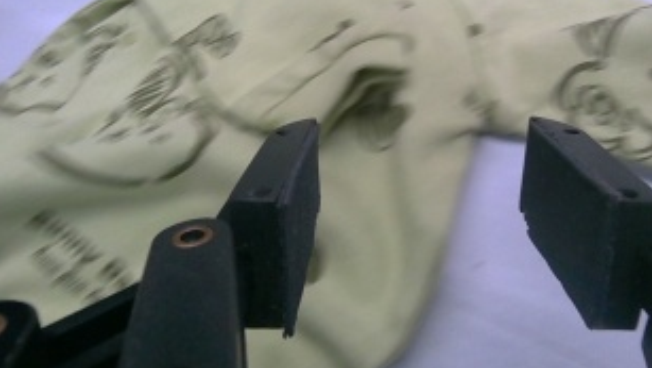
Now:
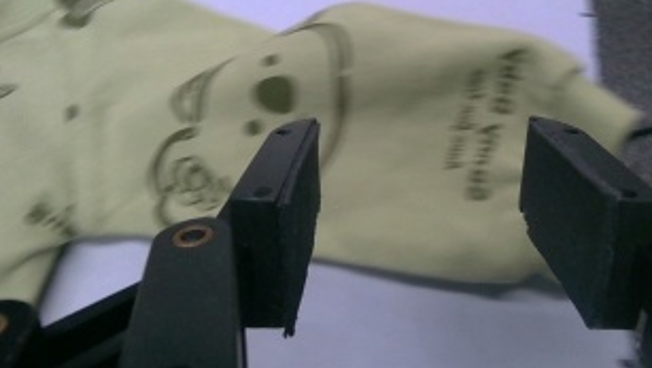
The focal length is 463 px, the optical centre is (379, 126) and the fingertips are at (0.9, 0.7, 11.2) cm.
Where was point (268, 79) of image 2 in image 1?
out of view
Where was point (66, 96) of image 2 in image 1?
[460, 18]
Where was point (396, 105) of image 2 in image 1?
out of view
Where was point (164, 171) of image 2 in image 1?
[569, 92]
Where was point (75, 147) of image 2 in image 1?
[483, 57]
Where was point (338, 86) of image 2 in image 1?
out of view
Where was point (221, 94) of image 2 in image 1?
[632, 39]
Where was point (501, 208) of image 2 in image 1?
out of view
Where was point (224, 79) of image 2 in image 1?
[634, 26]
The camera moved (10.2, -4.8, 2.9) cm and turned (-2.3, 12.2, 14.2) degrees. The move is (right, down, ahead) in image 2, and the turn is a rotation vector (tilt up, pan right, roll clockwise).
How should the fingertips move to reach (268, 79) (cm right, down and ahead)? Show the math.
In image 1: out of view, so can't triangulate
Depth ~ 16.1 cm
Right of the camera = (x - centre x) * depth / focal length = (268 - 379) * 16.1 / 463 = -3.9 cm
Down from the camera = (y - centre y) * depth / focal length = (79 - 126) * 16.1 / 463 = -1.6 cm
Offset = (right, down, depth) - fingertips = (-3.9, -1.6, 16.1) - (0.9, 0.7, 11.2) = (-4.8, -2.3, 4.9) cm
Between the fingers? no
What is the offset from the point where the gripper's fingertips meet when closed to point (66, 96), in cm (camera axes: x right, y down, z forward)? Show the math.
In image 1: (460, 18)
Lens distortion: small
Without the rotation = (460, 18) rotated by (2.3, -12.2, -14.2) degrees = (331, -5)
Shift in x = 331 - 66 = 265 px
Pixels from centre = 331 - 379 = -48 px
Depth = (focal length * move right - pixels from centre * move ahead) / shift = (463 * 10.2 - (-48) * 2.9) / 265 = (4722.6 - (-139.2)) / 265 = 4861.8 / 265 = 18.3 cm
Right of the camera = (x - centre x) * depth / focal length = (66 - 379) * 18.3 / 463 = -12.4 cm
Down from the camera = (y - centre y) * depth / focal length = (96 - 126) * 18.3 / 463 = -1.2 cm
Offset = (right, down, depth) - fingertips = (-12.4, -1.2, 18.3) - (0.9, 0.7, 11.2) = (-13.3, -1.9, 7.1) cm
Between the fingers? no
